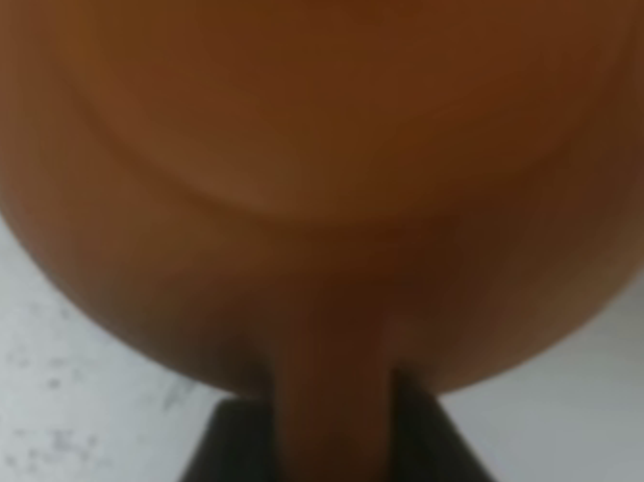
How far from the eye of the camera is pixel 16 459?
193 mm

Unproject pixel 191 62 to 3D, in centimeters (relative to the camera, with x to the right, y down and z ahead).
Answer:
(-1.6, -2.1, 13.7)

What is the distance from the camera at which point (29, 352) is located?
0.190 meters

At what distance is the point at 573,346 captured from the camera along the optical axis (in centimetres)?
18.2

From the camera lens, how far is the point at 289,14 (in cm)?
14.0

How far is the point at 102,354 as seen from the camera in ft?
0.619

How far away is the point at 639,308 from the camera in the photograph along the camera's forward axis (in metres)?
0.180

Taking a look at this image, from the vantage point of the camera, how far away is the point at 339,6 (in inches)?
5.54

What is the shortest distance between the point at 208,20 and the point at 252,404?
0.049 metres

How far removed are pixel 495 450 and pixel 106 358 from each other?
0.208 feet

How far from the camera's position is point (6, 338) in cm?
19.0

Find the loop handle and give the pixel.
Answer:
(333, 423)

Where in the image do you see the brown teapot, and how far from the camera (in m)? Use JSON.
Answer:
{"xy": [333, 20], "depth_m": 0.140}

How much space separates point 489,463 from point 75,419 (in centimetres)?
6.7

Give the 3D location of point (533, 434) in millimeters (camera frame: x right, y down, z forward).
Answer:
(33, 30, 185)
